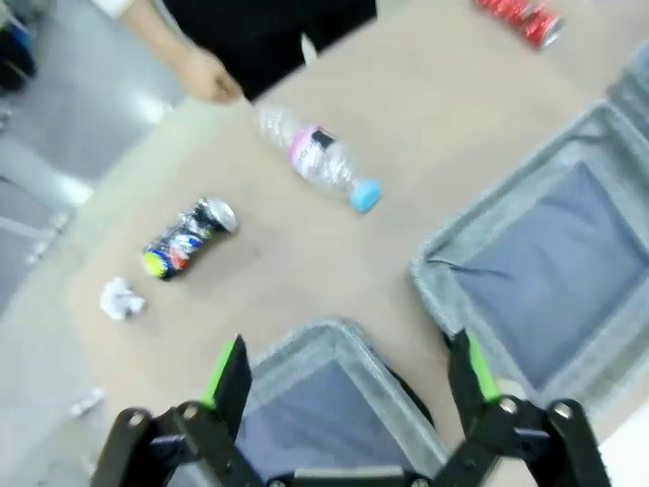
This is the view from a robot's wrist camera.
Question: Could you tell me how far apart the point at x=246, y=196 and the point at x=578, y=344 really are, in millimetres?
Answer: 409 millimetres.

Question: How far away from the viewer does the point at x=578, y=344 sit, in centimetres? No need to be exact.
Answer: 31 centimetres.

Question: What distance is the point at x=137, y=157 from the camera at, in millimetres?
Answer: 1618 millimetres.

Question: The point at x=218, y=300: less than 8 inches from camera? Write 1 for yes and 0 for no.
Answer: 0

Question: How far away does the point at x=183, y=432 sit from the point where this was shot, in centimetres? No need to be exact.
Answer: 9 centimetres.

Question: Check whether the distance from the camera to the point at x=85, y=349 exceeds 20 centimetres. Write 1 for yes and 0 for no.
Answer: 1

